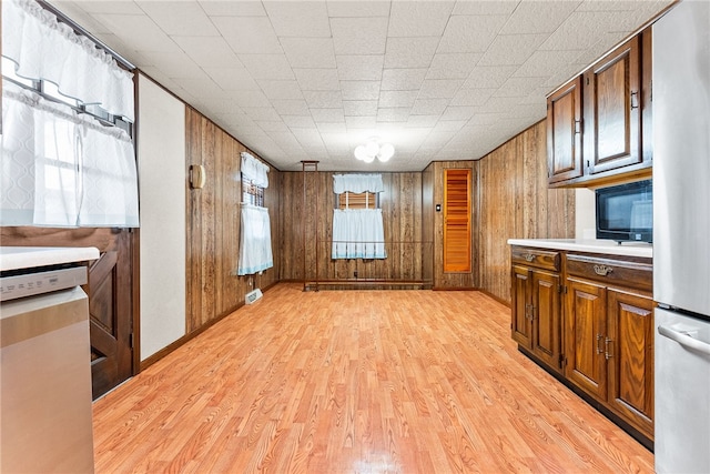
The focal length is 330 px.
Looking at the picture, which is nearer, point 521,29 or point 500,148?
point 521,29

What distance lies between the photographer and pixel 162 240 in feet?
9.25

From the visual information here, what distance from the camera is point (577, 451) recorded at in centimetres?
158

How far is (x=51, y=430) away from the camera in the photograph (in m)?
0.83

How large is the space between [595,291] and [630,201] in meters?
0.67

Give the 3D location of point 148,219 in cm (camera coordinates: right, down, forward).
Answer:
(-164, -14, 262)

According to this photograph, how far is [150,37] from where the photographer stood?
2.11 m

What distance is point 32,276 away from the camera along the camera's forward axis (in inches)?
33.0

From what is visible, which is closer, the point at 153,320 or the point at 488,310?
the point at 153,320

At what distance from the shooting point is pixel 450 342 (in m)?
3.16

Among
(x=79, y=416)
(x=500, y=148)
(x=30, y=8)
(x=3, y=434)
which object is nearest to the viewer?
(x=3, y=434)

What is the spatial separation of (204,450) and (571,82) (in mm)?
3200

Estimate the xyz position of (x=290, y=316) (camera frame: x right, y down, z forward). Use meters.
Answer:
(-0.82, 1.01, 4.17)

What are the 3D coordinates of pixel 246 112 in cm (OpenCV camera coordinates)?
(-113, -130, 346)

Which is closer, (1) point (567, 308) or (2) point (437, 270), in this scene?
(1) point (567, 308)

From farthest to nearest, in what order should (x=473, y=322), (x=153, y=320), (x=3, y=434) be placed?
(x=473, y=322) → (x=153, y=320) → (x=3, y=434)

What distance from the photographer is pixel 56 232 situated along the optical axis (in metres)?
1.86

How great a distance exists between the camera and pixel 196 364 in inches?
104

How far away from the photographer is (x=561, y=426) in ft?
5.84

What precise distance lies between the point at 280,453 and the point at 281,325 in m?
2.26

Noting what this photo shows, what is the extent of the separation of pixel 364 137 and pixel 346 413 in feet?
11.1

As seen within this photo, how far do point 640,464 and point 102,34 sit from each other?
3729mm

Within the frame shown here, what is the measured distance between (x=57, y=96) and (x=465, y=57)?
2.58 metres
